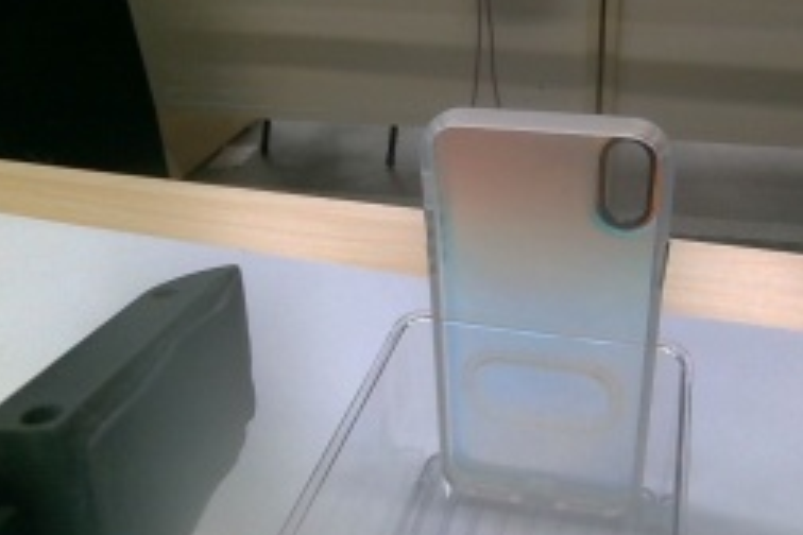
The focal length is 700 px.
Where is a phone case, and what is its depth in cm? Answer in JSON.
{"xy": [546, 183], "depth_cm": 20.5}
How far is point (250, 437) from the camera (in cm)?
29.3
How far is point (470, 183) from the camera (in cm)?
21.0
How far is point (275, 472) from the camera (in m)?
0.277
